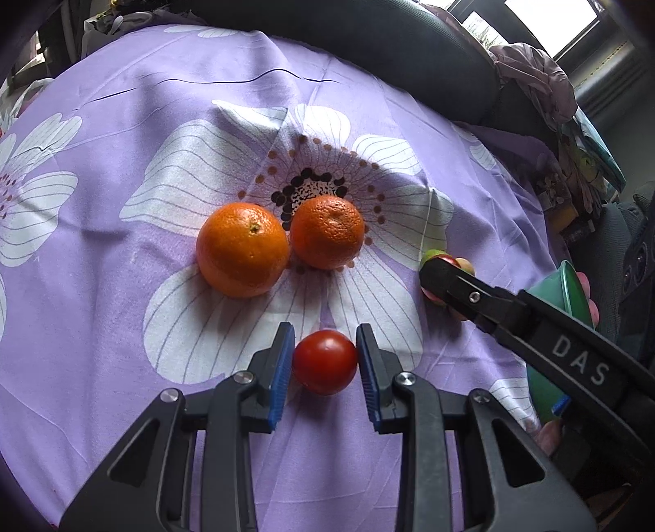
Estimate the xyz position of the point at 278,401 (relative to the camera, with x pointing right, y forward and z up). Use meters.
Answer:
(-0.017, 0.076, -0.045)

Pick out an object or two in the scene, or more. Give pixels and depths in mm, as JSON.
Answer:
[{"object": "red tomato", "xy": [324, 361], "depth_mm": 103}]

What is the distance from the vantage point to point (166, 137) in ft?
0.384

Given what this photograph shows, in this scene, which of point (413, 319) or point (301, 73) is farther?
point (301, 73)

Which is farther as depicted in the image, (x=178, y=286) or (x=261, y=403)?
(x=178, y=286)

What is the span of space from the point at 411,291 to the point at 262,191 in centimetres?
12.3

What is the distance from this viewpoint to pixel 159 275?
93mm

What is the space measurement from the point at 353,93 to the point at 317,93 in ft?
0.196

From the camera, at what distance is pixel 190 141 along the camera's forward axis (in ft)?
0.382

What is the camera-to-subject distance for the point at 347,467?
10.2 cm

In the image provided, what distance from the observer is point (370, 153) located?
178 millimetres

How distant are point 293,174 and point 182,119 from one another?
0.283 ft

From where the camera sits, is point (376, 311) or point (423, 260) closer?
point (376, 311)

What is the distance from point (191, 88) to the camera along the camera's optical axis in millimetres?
154

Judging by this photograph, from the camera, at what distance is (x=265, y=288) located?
4.40 inches

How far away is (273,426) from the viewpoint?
6.6cm

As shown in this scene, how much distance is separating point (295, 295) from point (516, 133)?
641 mm

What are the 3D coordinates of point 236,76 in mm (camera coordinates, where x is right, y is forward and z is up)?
(-98, 198, 206)
